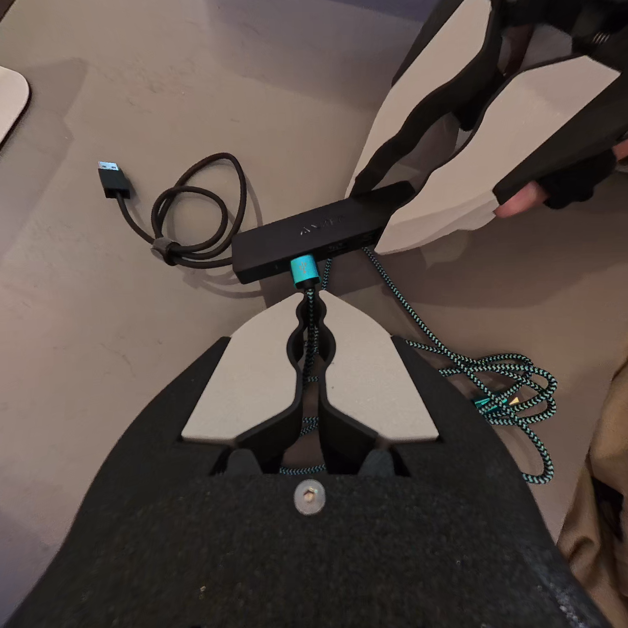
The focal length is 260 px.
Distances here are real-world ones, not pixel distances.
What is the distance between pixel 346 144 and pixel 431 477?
0.21 metres

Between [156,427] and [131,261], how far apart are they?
0.18m

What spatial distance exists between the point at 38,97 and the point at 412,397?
15.14 inches

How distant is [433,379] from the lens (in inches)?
3.08

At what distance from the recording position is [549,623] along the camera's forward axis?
0.04 meters

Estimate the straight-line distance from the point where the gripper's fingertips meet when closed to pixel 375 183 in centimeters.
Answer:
7.2

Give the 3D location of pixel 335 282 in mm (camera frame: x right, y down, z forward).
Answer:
(15, -21, 177)

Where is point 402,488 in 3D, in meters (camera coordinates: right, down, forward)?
(0.017, 0.033, 0.050)

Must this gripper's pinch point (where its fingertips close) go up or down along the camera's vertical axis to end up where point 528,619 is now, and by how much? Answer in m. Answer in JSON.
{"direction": "down", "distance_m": 0.052}

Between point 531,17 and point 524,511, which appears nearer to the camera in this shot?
point 524,511

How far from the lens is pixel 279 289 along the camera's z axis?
18.1 cm

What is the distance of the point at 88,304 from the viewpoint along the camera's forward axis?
0.20m

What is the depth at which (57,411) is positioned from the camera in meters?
0.18

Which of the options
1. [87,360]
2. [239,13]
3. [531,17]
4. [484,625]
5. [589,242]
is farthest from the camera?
[239,13]

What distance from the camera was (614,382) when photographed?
227 mm

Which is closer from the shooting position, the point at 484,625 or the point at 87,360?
the point at 484,625

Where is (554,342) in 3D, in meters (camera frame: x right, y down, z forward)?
(0.142, 0.017, 0.156)

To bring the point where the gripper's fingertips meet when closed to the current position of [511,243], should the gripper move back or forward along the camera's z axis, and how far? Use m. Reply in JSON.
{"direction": "forward", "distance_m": 0.025}

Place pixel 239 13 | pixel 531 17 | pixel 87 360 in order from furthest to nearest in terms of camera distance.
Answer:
pixel 239 13 → pixel 87 360 → pixel 531 17

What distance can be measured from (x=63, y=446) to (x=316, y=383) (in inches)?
7.00

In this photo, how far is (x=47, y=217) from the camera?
0.696ft

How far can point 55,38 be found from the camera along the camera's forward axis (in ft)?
0.80

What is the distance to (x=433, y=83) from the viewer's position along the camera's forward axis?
0.11m

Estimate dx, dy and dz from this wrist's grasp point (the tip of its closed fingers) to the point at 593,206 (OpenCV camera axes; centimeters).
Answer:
(17.8, -5.8, 2.3)

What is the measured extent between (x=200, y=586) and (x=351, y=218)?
14.3cm

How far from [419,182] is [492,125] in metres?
0.09

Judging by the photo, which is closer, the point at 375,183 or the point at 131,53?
the point at 375,183
